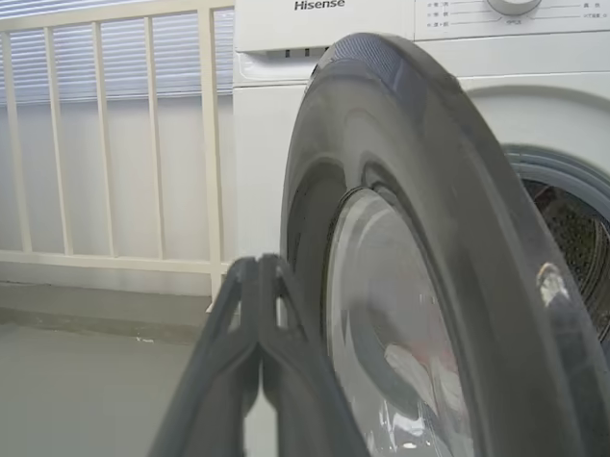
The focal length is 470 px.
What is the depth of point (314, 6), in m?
0.473
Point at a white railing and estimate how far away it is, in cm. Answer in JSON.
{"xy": [198, 5], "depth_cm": 112.9}
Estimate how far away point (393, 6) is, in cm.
45.8
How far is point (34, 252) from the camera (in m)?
1.535
